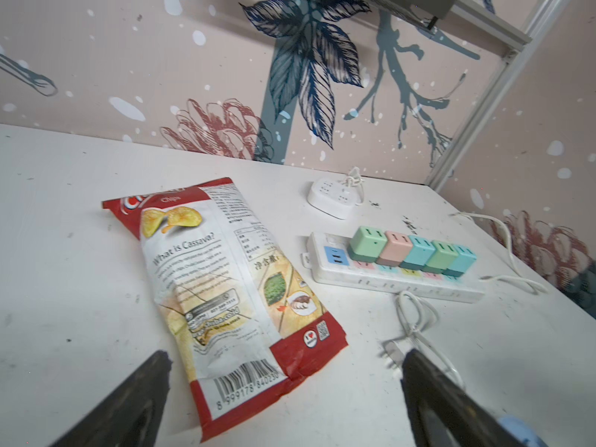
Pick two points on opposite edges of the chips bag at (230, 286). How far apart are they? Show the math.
True size ~ 23.6 cm
Opposite edges: (188, 187), (278, 398)
Apparent size = sqrt((278 - 188)**2 + (398 - 187)**2) = 229 px
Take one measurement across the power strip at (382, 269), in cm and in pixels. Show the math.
True size ~ 31.2 cm
Opposite edges: (302, 254), (484, 288)
Apparent size = sqrt((484 - 302)**2 + (288 - 254)**2) = 185 px
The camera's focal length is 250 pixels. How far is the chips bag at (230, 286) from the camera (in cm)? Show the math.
Distance from the camera = focal length * true size / apparent size = 250 * 23.6 / 229 = 25.8 cm
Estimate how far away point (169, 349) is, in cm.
23.9
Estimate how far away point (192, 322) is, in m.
0.234
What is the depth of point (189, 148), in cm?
59.8
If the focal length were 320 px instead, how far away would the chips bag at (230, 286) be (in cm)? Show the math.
Distance from the camera = focal length * true size / apparent size = 320 * 23.6 / 229 = 33.0 cm
